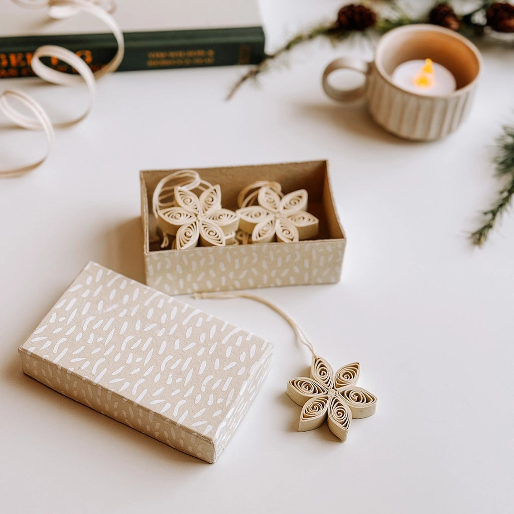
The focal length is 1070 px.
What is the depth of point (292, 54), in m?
0.680
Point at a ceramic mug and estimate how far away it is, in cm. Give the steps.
Pixel: (407, 103)
Endpoints: (324, 89), (478, 75)
Size in pixels = sqrt((478 - 324)**2 + (89 - 75)**2) = 155 px
Actual size ~ 9.0 cm
Distance = focal length * actual size / size in pixels = 1070 * 9.0 / 155 = 62.1 cm
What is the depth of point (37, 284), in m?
0.557
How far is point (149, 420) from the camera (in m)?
0.498
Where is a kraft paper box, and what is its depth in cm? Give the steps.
Pixel: (149, 361)
Endpoints: (44, 320), (250, 400)
Size in pixels = sqrt((250 - 44)**2 + (400 - 320)**2) = 221 px
Actual size ~ 10.6 cm
Distance = focal length * actual size / size in pixels = 1070 * 10.6 / 221 = 51.3 cm
